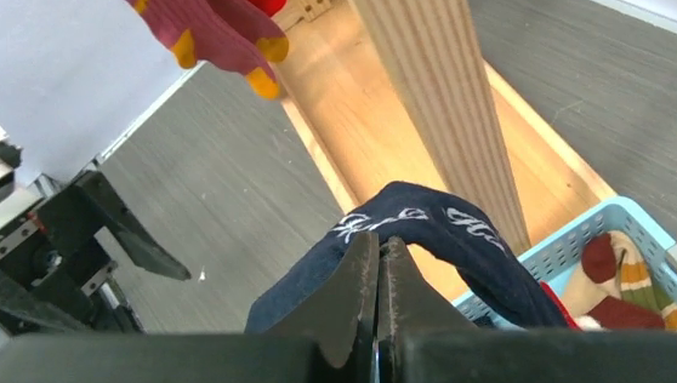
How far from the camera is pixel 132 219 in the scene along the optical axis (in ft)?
1.566

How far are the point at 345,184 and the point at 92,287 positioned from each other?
0.923 feet

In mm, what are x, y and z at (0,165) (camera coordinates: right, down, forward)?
(-250, -20, 412)

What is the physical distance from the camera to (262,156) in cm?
75.7

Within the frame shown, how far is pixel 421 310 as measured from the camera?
0.088m

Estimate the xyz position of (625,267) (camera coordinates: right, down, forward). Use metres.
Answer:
(0.262, 0.070, 0.457)

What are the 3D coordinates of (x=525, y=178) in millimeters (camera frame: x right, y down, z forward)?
(211, -14, 572)

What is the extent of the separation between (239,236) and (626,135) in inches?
19.29

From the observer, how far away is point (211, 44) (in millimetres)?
613

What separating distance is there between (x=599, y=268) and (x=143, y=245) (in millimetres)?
408

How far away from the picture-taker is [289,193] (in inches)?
27.84

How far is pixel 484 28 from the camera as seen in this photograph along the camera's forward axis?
27.38 inches

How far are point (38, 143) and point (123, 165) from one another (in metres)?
0.157

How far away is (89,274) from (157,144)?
407mm

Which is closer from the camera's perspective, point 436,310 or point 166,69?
point 436,310

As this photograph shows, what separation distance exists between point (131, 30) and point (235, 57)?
0.342 m

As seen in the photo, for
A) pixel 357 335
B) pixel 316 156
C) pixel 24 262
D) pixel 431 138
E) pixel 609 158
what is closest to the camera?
pixel 357 335

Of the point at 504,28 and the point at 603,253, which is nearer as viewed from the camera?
the point at 603,253

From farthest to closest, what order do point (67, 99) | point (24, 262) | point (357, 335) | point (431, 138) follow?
point (67, 99), point (24, 262), point (431, 138), point (357, 335)

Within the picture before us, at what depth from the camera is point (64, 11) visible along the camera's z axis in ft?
2.668

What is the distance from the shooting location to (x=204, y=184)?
2.555 ft

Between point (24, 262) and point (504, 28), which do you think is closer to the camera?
point (24, 262)

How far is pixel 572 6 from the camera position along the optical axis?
0.653 metres
